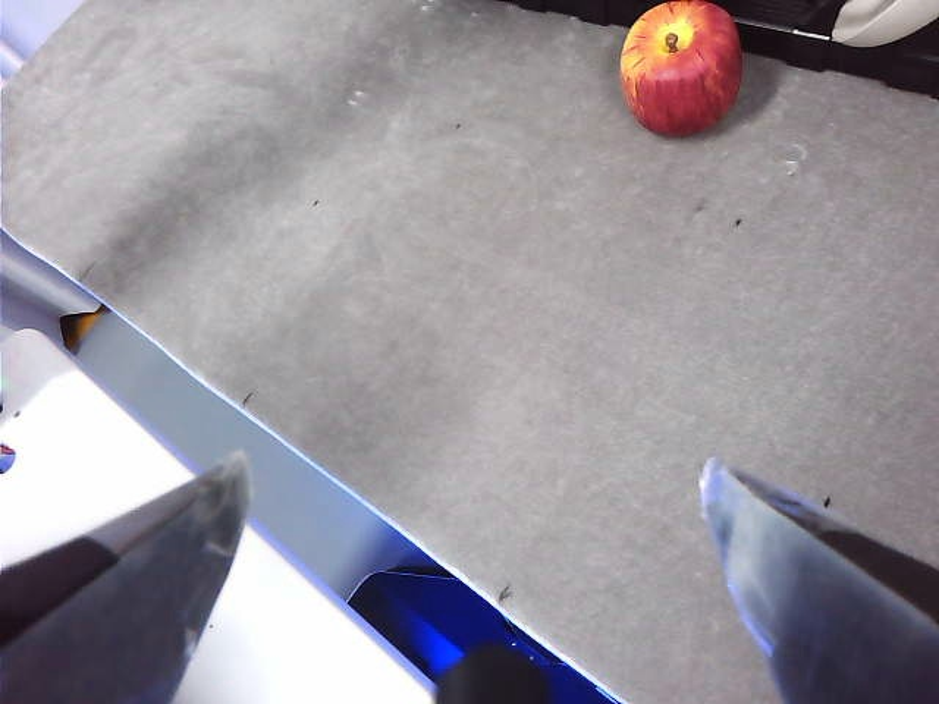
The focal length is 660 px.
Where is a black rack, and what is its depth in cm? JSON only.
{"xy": [790, 30], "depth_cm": 40.1}
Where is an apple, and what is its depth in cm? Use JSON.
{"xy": [680, 59], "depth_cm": 36.8}
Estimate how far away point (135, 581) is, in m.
0.093
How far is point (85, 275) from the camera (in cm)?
54.2
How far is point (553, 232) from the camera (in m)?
0.420
